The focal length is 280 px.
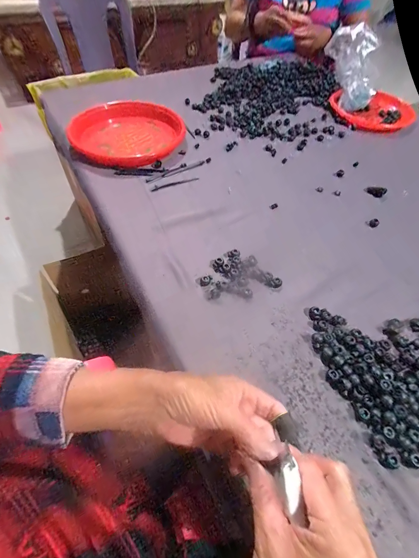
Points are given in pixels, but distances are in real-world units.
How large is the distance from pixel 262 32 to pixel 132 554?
145.6 centimetres

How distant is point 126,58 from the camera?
6.577 ft

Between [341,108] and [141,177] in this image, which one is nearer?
[141,177]

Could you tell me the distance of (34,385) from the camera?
27.2 cm

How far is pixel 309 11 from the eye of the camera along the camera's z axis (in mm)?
1116

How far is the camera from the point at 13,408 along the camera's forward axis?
0.261 m

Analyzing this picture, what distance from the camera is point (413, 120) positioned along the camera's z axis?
0.801m

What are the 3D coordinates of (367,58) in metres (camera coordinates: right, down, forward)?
(0.437, -0.613, 0.788)

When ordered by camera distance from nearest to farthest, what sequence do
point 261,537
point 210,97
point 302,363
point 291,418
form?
point 261,537 → point 291,418 → point 302,363 → point 210,97

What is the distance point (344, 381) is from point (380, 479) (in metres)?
0.101

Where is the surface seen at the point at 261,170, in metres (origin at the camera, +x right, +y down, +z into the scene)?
(0.113, -0.238, 0.620)

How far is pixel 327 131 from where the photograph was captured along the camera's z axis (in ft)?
2.470

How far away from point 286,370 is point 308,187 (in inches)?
15.75

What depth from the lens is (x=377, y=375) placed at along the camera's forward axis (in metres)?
0.341

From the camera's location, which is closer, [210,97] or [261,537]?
[261,537]

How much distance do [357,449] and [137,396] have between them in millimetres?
250

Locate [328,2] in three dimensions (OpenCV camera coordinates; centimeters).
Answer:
(46.6, -108.0, 110.7)

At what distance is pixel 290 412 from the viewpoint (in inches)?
13.14

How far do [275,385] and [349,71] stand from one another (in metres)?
0.907

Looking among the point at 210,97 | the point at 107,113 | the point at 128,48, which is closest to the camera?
the point at 107,113

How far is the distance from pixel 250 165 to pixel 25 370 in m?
0.556

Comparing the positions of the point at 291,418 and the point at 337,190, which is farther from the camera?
the point at 337,190

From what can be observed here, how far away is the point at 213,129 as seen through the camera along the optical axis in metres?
0.734
